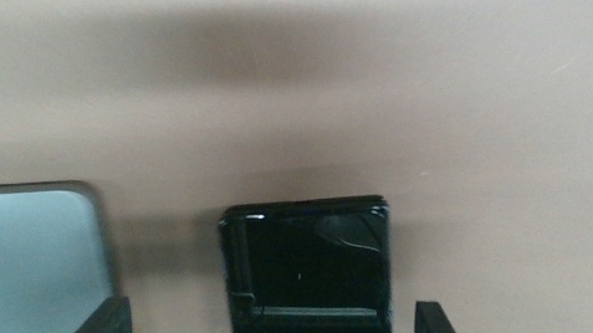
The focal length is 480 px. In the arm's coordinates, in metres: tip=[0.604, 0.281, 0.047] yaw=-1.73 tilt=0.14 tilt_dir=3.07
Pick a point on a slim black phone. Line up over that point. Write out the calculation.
Slim black phone: at (305, 262)
Where the gripper would land: (282, 255)
Offset right in the picture ≈ 0.009 m
Offset up in the picture ≈ -0.004 m
Picture right, in the arm's axes = (cos(yaw), sin(yaw)) = (cos(-1.73), sin(-1.73)) = (-0.159, -0.987)
Picture up, in the arm's axes = (-sin(yaw), cos(yaw)) = (0.987, -0.159)
Move = offset right × picture right + offset up × picture up = 0.009 × (-0.159, -0.987) + (-0.004) × (0.987, -0.159) = (-0.005, -0.008) m
Target = tip + move = (0.604, 0.281) + (-0.005, -0.008) = (0.599, 0.273) m
Length of the move = √((-0.005)² + (-0.008)²) = 0.009 m
Lined up before the move (within 0.02 m)? 0.009 < 0.02, so yes
